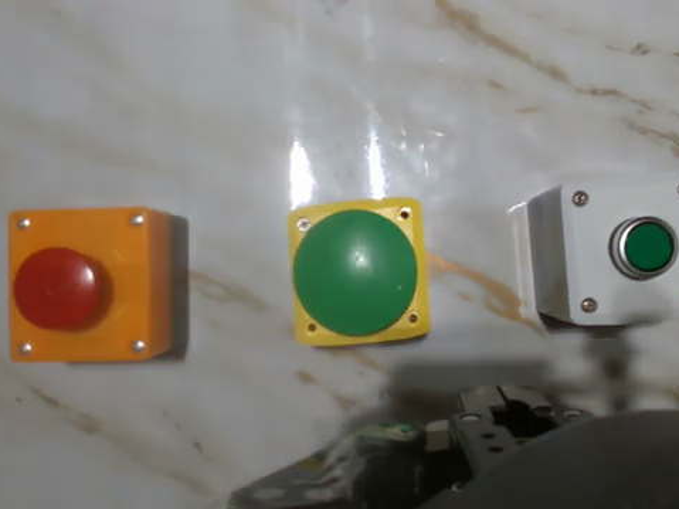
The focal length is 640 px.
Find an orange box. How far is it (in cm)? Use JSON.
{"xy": [115, 238], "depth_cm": 32.8}
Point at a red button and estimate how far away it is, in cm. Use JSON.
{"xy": [58, 277], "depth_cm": 30.8}
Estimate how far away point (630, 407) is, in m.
0.395
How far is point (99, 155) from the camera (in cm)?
39.3
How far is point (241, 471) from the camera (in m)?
0.393
